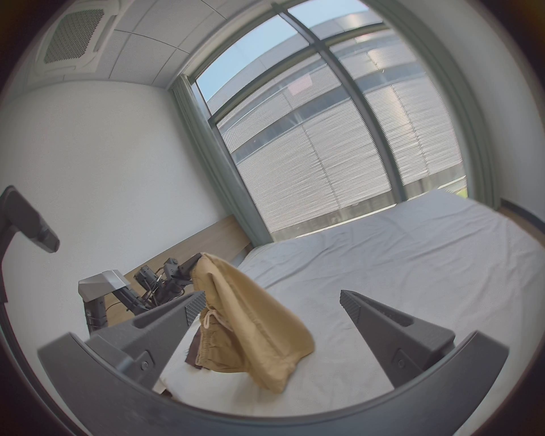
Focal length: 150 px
Checking the surface at 293,156 against the surface at 257,200, the farther from the camera turns out to be the surface at 257,200.
The estimated depth of the surface at 151,235 from the camera is 0.92 meters.
In this photo, of the surface at 217,184 and the surface at 205,239, the more distant one is the surface at 217,184.
The surface at 365,202 is at a depth of 1.23 meters.
